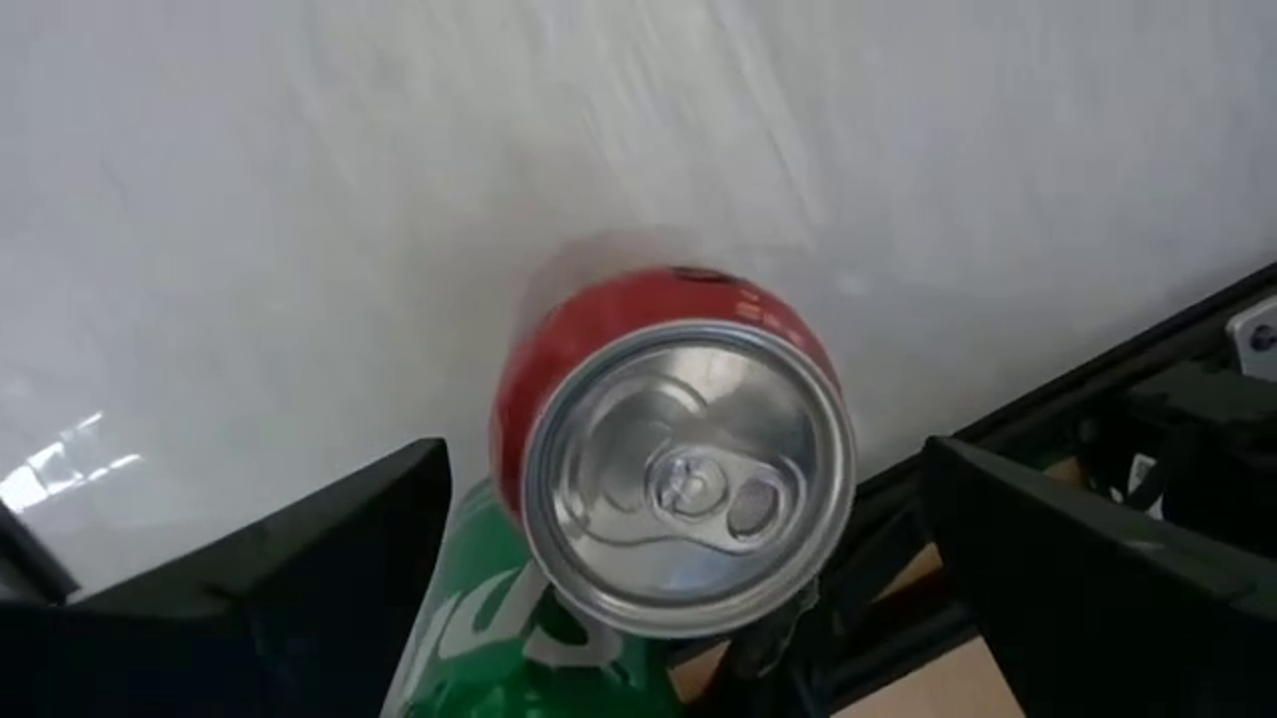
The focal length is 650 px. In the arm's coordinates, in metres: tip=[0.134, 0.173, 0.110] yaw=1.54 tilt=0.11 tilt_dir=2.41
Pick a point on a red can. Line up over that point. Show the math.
Red can: pixel (687, 479)
Going straight down, the gripper lands at: (692, 466)
Error right in the picture ≈ -0.002 m
Error up in the picture ≈ 0.001 m
Picture right, in the arm's axes = (cos(yaw), sin(yaw)) = (cos(1.54), sin(1.54)) = (0.031, 1.000)
Picture up, in the arm's axes = (-sin(yaw), cos(yaw)) = (-1.000, 0.031)
Move = error right × picture right + error up × picture up = -0.002 × (0.031, 1.000) + 0.001 × (-1.000, 0.031) = (-0.001, -0.002) m
Goal = tip + move = (0.134, 0.173) + (-0.001, -0.002) = (0.133, 0.171) m
Distance to move = √((-0.001)² + (-0.002)²) = 0.002 m
Already lined up (within 0.02 m)? 0.002 < 0.02, so yes
